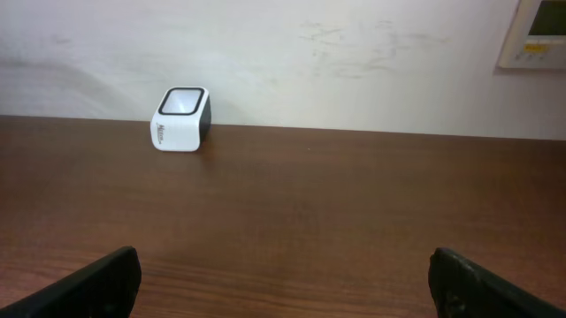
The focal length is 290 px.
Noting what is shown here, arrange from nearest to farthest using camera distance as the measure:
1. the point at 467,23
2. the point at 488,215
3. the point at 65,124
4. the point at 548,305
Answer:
the point at 548,305 → the point at 488,215 → the point at 467,23 → the point at 65,124

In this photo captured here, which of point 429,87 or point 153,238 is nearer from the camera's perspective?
point 153,238

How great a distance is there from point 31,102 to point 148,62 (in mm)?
333

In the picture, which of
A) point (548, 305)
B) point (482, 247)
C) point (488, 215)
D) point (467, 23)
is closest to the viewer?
point (548, 305)

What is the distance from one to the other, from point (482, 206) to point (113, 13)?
727 millimetres

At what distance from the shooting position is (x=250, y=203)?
0.40 m

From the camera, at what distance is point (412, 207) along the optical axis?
391mm

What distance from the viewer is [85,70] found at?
62.8 centimetres

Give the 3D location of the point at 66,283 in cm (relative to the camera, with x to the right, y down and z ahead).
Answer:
(-5.1, 3.0, 6.8)

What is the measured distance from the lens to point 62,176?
0.46 m

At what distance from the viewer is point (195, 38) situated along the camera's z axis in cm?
57.1

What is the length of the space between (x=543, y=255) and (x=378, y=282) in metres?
0.20

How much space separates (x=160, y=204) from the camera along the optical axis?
395 mm

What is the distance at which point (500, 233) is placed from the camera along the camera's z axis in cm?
34.8

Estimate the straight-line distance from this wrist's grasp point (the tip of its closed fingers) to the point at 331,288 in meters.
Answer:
0.21

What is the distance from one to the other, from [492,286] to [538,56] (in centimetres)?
66.2

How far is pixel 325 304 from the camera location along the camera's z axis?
26.4 cm

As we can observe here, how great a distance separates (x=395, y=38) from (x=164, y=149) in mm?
478

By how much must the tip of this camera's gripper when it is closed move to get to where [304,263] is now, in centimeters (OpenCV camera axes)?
(2.6, 7.8, 21.1)

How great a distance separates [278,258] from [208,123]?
358 mm

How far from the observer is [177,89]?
1.877ft

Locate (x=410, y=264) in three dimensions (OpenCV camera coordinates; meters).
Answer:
(0.139, 0.114, 0.305)

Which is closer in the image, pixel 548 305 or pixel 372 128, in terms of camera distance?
pixel 548 305

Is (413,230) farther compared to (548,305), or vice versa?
(413,230)

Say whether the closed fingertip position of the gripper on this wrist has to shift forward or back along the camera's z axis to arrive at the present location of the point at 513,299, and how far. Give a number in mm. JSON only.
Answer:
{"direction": "back", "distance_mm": 33}

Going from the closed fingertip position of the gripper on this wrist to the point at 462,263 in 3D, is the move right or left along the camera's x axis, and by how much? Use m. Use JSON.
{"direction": "right", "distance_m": 0.051}

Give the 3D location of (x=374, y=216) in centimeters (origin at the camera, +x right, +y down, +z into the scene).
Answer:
(12.3, 7.7, 37.3)
